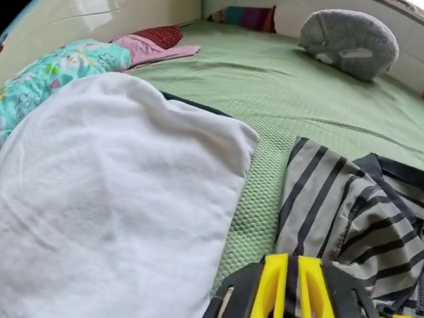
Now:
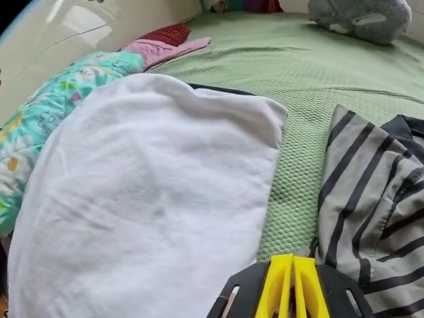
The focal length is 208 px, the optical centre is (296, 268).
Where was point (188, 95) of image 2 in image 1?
[160, 106]
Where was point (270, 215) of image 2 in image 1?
[229, 246]
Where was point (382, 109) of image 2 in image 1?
[354, 145]
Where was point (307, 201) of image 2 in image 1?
[268, 235]
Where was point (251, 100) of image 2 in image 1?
[224, 121]
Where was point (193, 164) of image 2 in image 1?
[151, 185]
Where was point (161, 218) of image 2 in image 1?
[110, 243]
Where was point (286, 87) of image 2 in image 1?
[263, 111]
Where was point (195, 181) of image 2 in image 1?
[151, 204]
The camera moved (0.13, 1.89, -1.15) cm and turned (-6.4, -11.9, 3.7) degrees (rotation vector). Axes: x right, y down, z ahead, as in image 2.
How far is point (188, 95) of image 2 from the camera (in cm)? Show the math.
Match in image 1: (160, 106)
Lens distortion: too large to triangulate
Depth by eye ≈ 16.8 cm
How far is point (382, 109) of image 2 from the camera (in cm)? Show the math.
Match in image 1: (354, 145)
Lens distortion: too large to triangulate
Depth by eye ≈ 35.8 cm
